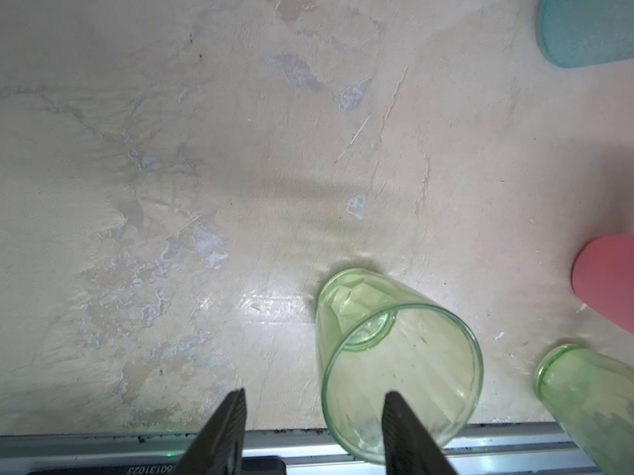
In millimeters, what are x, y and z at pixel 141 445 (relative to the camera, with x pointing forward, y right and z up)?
(227, -136, -151)

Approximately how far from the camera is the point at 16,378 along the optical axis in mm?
205

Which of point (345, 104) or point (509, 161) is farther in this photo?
point (509, 161)

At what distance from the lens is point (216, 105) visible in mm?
193

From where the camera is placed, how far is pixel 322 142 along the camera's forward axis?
20.7 cm

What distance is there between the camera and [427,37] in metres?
0.205

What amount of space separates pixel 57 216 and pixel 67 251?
0.022 m

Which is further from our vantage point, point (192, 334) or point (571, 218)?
point (571, 218)

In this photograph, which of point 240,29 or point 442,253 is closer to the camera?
point 240,29

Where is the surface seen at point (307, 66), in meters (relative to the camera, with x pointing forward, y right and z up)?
(0.197, -0.007, 0.106)

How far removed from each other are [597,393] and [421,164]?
0.681 feet

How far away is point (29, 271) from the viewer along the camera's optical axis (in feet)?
0.636

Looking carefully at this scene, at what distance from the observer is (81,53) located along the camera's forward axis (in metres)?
0.177

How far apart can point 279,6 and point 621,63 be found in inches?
10.22

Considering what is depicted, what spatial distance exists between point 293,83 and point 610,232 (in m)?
0.287

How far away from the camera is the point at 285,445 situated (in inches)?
9.66

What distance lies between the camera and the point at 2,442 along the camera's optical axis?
0.213m

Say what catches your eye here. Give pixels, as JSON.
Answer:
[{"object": "upright green cup", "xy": [407, 350]}]
